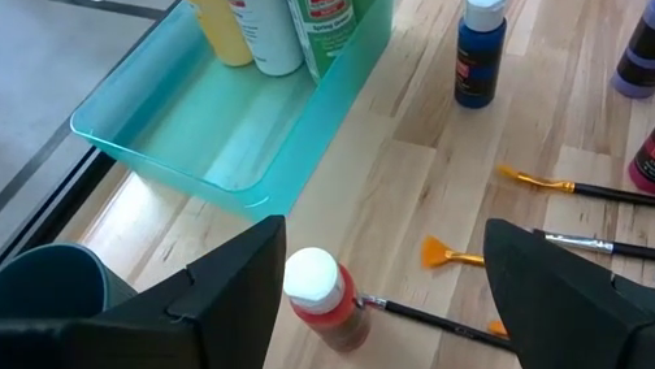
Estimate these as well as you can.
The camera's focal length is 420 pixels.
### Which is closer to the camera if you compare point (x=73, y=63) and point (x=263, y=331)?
point (x=263, y=331)

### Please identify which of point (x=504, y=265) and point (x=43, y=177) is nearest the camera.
point (x=504, y=265)

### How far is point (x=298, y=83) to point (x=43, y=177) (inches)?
about 64.3 in

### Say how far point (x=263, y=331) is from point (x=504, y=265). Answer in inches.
about 2.2 in

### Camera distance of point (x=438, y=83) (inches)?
about 14.5 in

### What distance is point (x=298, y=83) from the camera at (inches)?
about 15.9 in

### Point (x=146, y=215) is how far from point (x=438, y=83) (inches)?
about 10.8 in

